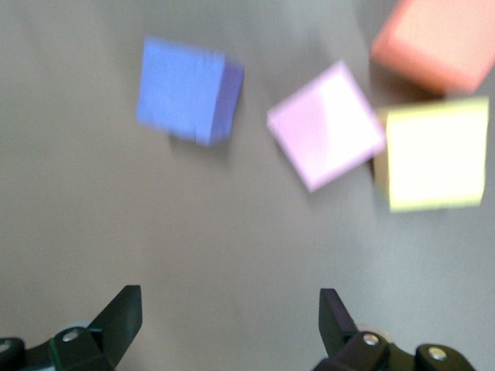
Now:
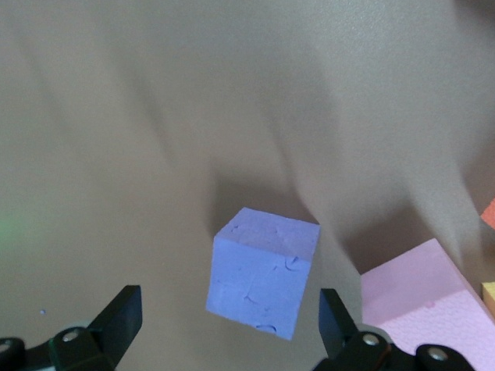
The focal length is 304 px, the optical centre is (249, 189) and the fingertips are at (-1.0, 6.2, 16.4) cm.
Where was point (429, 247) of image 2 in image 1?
[334, 69]
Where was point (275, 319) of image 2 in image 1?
[196, 117]
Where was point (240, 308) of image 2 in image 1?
[166, 108]
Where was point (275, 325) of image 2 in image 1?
[195, 122]
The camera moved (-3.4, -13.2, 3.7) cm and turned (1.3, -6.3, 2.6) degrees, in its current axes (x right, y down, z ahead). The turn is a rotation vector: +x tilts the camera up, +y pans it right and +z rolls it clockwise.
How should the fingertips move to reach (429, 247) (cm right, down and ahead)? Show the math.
Same point in image 1: (334, 69)
Lens distortion: small
Without the rotation = (334, 69) rotated by (-1.3, 6.3, -2.6) degrees = (365, 68)
Shift in y = 68 - 247 = -179 px
Pixels from centre = 68 - 189 = -121 px
Depth = (focal length × move down - pixels from centre × move ahead) / shift = (304 × (-13.2) - (-121) × 3.7) / (-179) = (-4012.8 - (-447.7)) / (-179) = -3565.1 / (-179) = 19.9 cm
Right of the camera = (x - centre x) × depth / focal length = (429 - 249) × 19.9 / 304 = 11.8 cm
Down from the camera = (y - centre y) × depth / focal length = (247 - 189) × 19.9 / 304 = 3.8 cm
Offset = (right, down, depth) - fingertips = (11.8, 3.8, 19.9) - (-1.0, 6.2, 16.4) = (12.8, -2.4, 3.5) cm
Between the fingers? no
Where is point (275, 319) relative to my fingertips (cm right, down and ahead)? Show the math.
Same point in image 1: (196, 117)
Lens distortion: small
Without the rotation = (196, 117) rotated by (-1.3, 6.3, -2.6) degrees = (227, 127)
Shift in y = 127 - 319 = -192 px
Pixels from centre = 127 - 189 = -62 px
Depth = (focal length × move down - pixels from centre × move ahead) / shift = (304 × (-13.2) - (-62) × 3.7) / (-192) = (-4012.8 - (-229.4)) / (-192) = -3783.4 / (-192) = 19.7 cm
Right of the camera = (x - centre x) × depth / focal length = (275 - 249) × 19.7 / 304 = 1.7 cm
Down from the camera = (y - centre y) × depth / focal length = (319 - 189) × 19.7 / 304 = 8.4 cm
Offset = (right, down, depth) - fingertips = (1.7, 8.4, 19.7) - (-1.0, 6.2, 16.4) = (2.7, 2.2, 3.3) cm
Between the fingers? no
